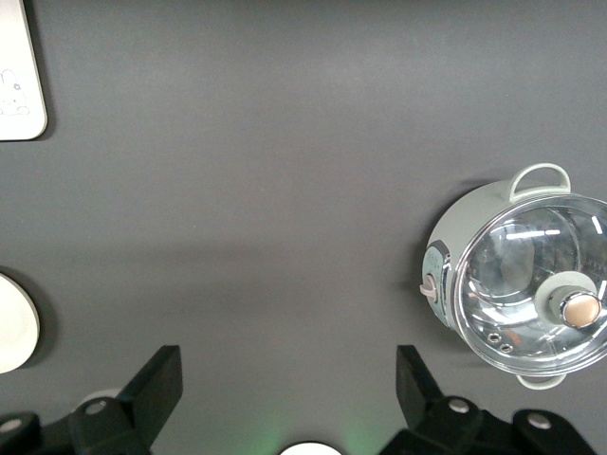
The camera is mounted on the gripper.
Identify the one closer to the camera: the spot at pixel 257,435 or the spot at pixel 378,224.
spot at pixel 378,224
Estimate how far from the lens the spot at pixel 242,34 is. I need it in inches. Number only.
20.0
In this image, which is closer: the spot at pixel 146,314 or the spot at pixel 453,318?
spot at pixel 453,318
Between the spot at pixel 452,391 and the spot at pixel 105,96, what's closest to the camera?
spot at pixel 105,96
Now find how far the spot at pixel 257,435 is from the spot at pixel 242,34. I need it in inches. Number only.
26.5
